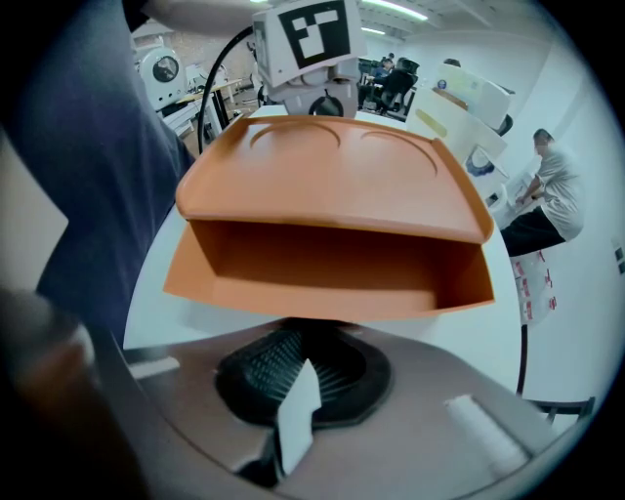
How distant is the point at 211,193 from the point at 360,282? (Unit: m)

0.138m.

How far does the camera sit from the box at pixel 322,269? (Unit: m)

0.129m.

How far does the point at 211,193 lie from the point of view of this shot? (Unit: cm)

8.3cm.

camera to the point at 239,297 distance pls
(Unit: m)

0.125m.

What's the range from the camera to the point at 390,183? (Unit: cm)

9.3cm.

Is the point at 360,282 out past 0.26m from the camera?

No.

